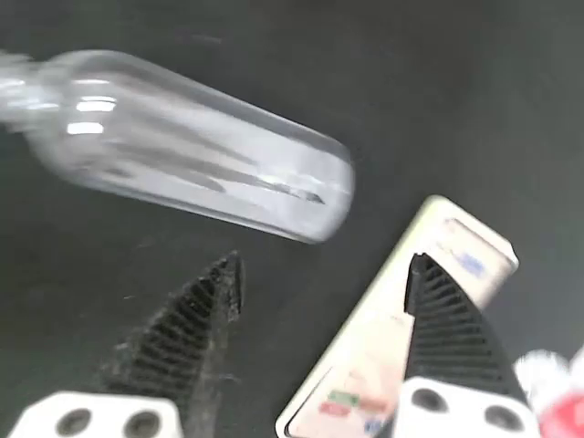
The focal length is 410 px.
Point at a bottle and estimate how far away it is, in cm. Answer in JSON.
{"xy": [119, 123], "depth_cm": 15.3}
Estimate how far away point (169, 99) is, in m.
0.155
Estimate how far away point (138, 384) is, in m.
0.082
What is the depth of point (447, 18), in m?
0.182
